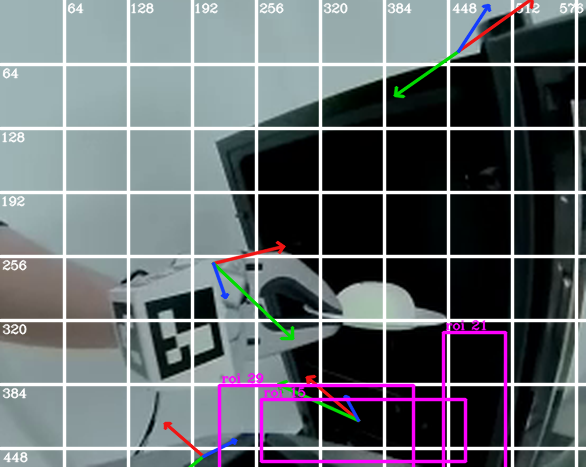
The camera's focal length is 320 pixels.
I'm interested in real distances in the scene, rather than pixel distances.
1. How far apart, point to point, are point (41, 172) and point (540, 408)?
Approx. 0.827m.
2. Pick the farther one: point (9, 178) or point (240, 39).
Point (240, 39).
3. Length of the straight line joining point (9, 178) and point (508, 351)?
Approx. 0.791m.
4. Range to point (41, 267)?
Approx. 0.238m.
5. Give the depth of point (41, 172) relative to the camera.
Approx. 0.535m.
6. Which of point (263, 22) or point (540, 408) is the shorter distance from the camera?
Point (540, 408).
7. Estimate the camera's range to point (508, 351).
Approx. 0.212m.
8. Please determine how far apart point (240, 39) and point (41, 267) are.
Approx. 0.866m.
